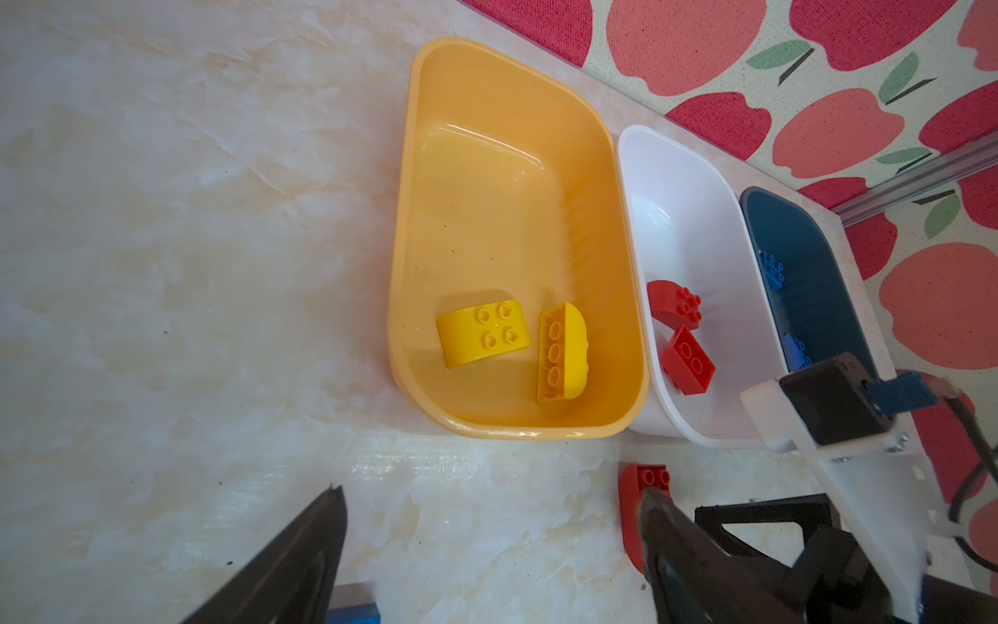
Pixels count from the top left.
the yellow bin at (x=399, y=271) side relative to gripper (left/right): Left
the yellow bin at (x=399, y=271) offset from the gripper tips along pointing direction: 0.096 m
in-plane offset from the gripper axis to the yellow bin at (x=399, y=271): 0.043 m to the left, 0.026 m up
